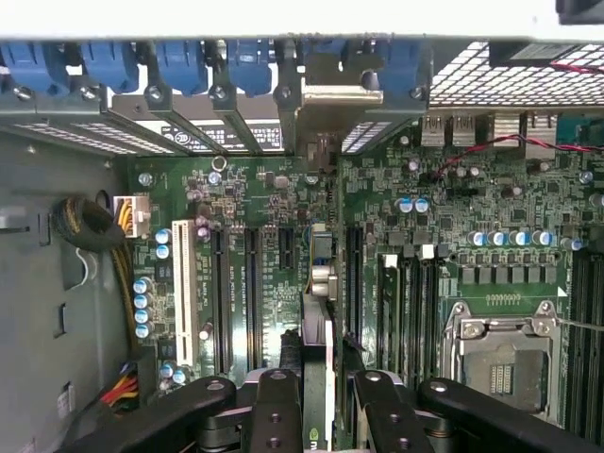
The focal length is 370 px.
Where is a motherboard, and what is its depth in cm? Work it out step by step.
Pixel: (454, 269)
Edges: (135, 249), (573, 286)
Size in the image = √((573 - 135)² + (286 - 249)²) = 440 px
Real size ≈ 27.5 cm
Distance = focal length · real size / size in the image = 370 · 27.5 / 440 = 23.1 cm
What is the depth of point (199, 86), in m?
0.109
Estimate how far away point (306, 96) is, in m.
0.112
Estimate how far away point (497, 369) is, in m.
0.235
